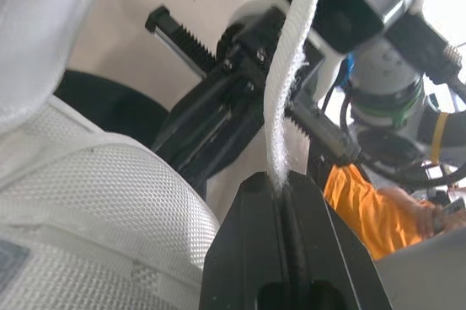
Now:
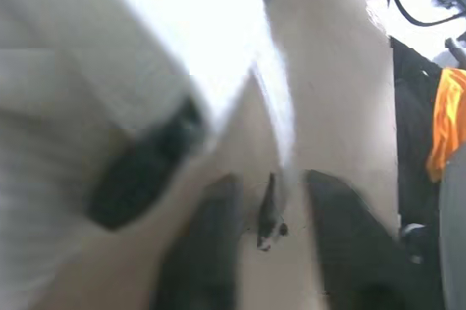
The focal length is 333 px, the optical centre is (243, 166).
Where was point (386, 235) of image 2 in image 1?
on the gripper
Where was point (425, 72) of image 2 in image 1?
[323, 155]
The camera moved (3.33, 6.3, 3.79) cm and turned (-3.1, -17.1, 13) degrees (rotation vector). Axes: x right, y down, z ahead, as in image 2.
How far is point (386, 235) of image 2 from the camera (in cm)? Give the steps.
In image 1: it moves with the camera, so can't triangulate
Depth by eye ≈ 6.8 cm
